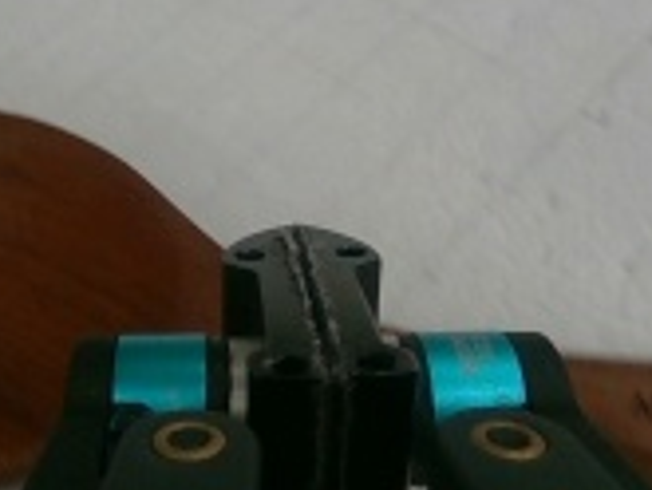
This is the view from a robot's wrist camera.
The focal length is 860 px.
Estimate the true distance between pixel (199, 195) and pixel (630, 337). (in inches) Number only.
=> 3.0
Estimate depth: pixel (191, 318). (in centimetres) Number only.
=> 13.6
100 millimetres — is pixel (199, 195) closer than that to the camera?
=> No.
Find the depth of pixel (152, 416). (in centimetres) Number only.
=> 7.0
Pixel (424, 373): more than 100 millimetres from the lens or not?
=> No.
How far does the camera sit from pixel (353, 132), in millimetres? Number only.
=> 166
